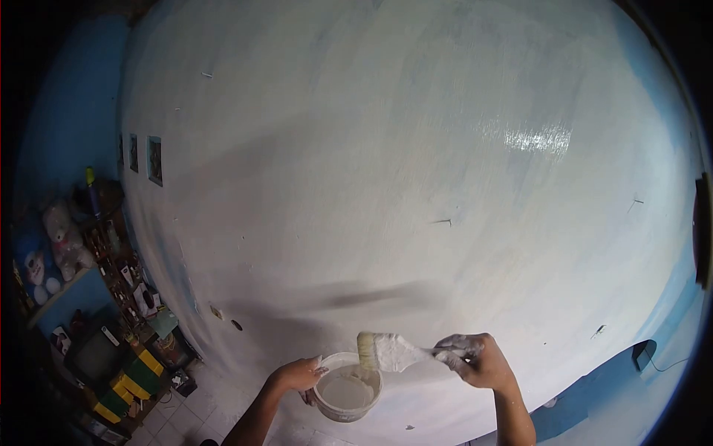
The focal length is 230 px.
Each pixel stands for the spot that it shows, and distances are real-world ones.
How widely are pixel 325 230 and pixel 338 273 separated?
0.105m

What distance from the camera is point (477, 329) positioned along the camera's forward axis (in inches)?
17.84

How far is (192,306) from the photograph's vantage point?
972 mm

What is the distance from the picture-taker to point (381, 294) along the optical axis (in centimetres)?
49.6

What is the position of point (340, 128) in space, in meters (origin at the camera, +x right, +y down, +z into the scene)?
(-0.037, -0.179, 0.371)

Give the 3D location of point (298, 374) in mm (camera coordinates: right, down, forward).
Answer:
(-112, 252, 335)

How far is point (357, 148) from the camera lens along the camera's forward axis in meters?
0.376

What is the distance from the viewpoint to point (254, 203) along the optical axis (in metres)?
0.498

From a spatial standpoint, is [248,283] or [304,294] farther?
[248,283]

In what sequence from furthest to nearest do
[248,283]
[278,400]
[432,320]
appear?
[248,283], [432,320], [278,400]

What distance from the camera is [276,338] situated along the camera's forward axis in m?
0.743

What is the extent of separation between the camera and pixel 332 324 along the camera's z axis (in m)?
0.593

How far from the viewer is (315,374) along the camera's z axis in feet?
1.193

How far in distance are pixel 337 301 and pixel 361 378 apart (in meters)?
0.216

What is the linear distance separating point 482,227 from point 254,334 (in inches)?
34.97

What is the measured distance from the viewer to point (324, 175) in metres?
0.415

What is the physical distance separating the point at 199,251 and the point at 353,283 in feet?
1.979

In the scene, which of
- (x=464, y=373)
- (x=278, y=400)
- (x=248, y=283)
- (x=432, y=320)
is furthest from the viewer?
(x=248, y=283)

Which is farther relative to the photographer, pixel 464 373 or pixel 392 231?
pixel 392 231

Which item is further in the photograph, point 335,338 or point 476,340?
point 335,338

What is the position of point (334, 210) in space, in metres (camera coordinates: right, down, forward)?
(-0.054, -0.041, 0.443)

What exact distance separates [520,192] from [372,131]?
0.273 meters

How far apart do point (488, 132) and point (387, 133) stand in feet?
0.549
